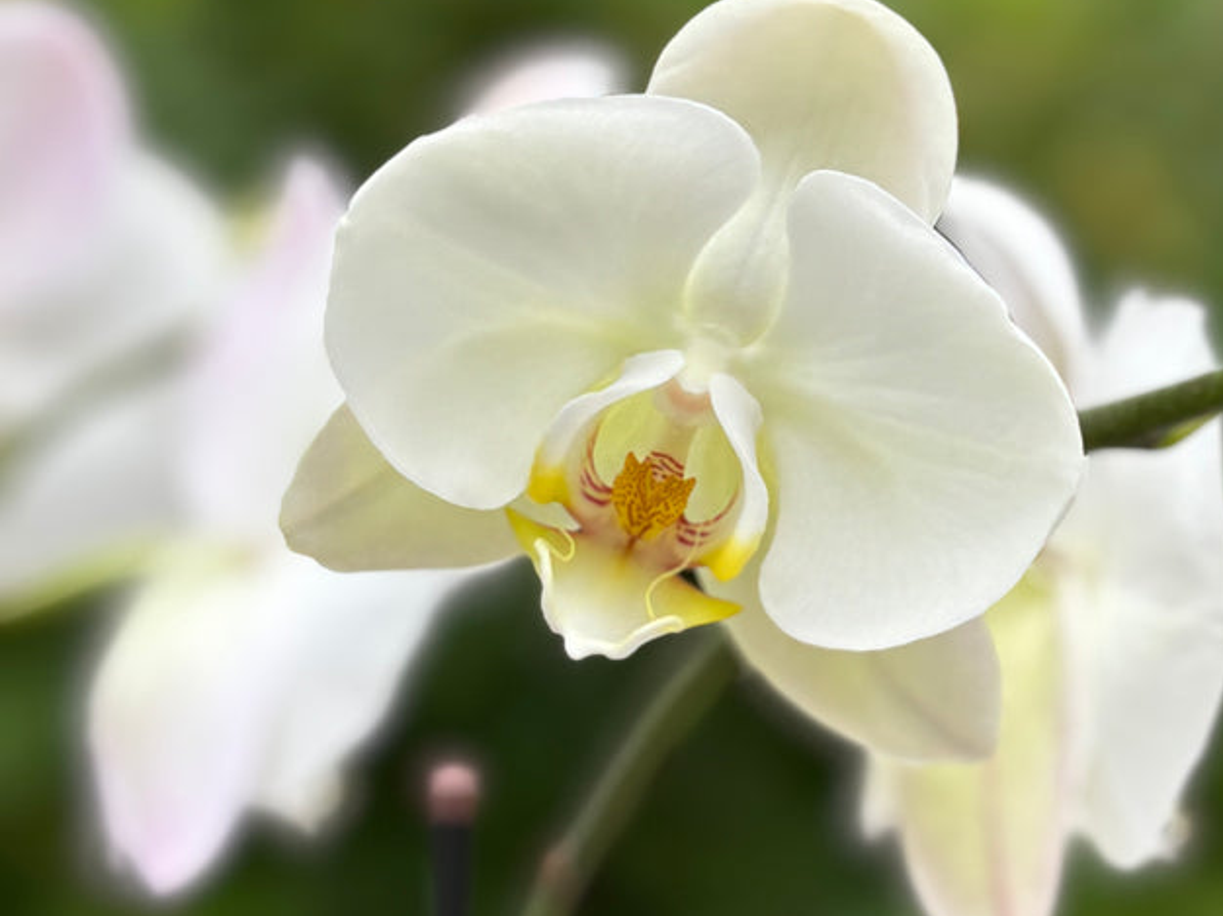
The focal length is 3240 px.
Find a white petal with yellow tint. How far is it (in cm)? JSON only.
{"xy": [901, 428], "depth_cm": 34.5}
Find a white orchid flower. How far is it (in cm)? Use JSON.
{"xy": [1057, 637], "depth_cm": 38.9}
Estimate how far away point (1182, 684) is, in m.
0.377
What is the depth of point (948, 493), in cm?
34.1
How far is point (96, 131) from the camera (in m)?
0.455
